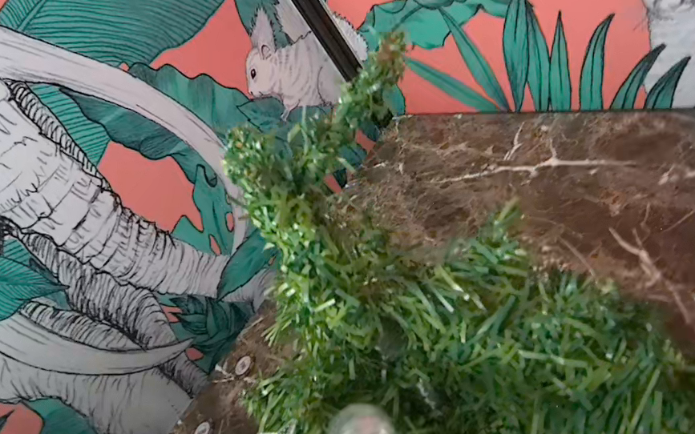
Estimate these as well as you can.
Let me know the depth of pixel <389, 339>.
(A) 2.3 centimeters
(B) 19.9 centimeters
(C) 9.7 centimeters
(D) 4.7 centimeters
B
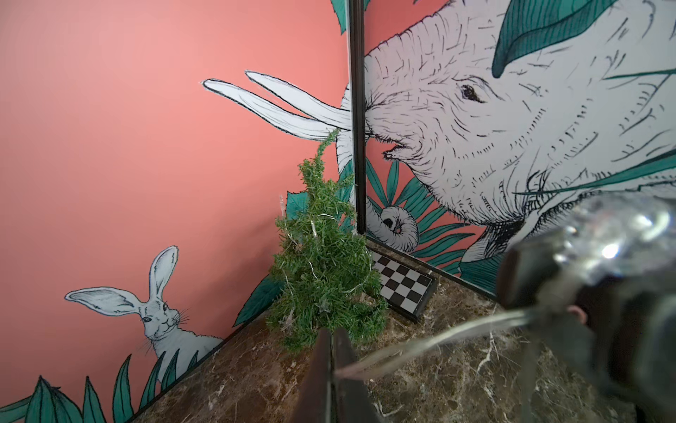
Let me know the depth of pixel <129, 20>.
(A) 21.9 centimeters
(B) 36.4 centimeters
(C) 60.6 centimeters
B
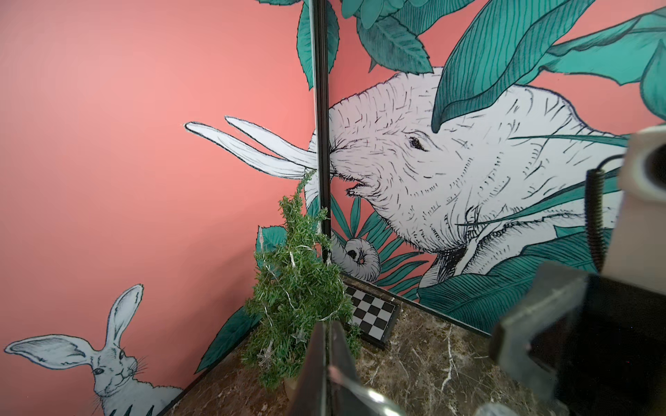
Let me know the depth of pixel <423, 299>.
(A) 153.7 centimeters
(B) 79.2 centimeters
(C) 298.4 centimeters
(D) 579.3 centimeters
B
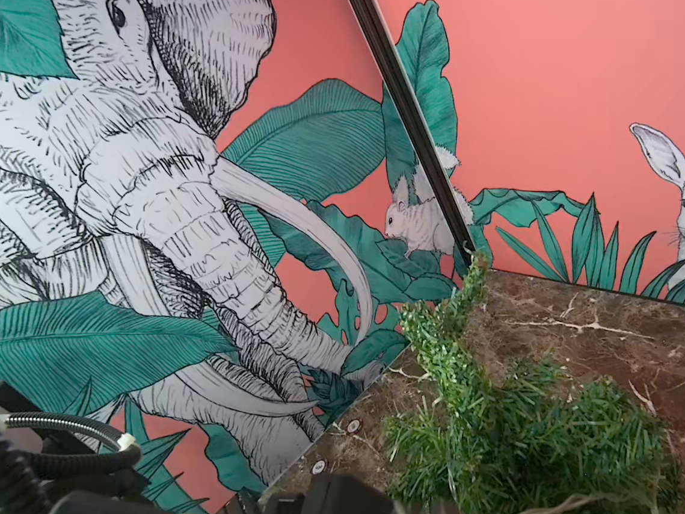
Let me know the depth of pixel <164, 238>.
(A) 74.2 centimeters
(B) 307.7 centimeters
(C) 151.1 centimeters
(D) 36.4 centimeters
A
